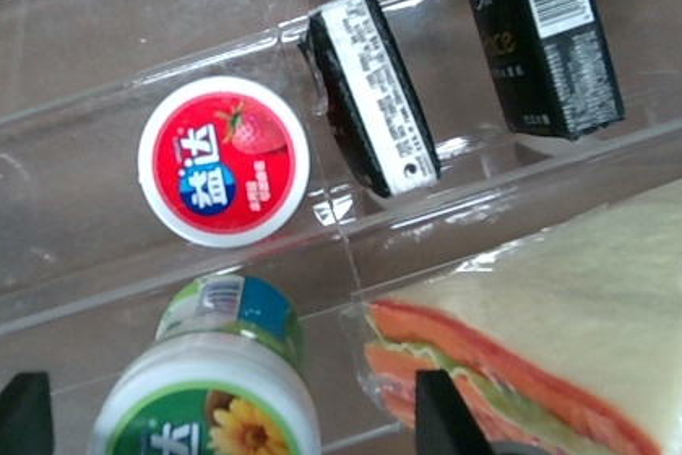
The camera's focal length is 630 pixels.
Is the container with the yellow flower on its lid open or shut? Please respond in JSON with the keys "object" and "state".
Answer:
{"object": "container with the yellow flower on its lid", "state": "shut"}
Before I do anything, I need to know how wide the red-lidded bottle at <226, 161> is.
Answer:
5.4 centimeters
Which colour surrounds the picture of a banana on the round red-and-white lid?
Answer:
The fruit pictured on the lid is a strawberry rather than a banana, and it is surrounded by red.
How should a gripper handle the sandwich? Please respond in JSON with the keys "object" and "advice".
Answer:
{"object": "sandwich", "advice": "Grip it gently with light, even pressure, so that the soft bread is not crushed and the filling is not squeezed out."}
